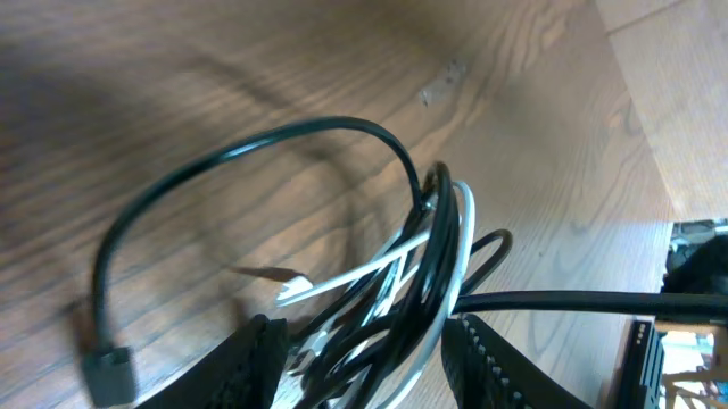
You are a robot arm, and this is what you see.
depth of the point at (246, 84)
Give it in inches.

8.2 in

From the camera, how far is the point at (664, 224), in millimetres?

693 mm

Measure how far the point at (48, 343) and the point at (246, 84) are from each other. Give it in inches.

5.9 in

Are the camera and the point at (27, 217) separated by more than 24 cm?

no

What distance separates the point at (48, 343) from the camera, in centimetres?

14.0 cm

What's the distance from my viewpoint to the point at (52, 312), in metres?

0.142 m

